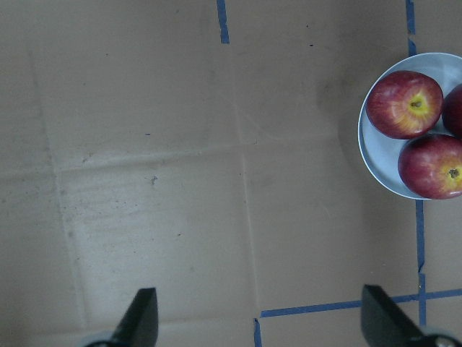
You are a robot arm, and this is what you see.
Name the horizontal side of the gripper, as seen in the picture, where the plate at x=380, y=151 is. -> right
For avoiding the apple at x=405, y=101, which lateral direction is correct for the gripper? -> left
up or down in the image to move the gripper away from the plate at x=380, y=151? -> down
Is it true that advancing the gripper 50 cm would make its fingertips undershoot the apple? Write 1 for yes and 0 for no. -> 0
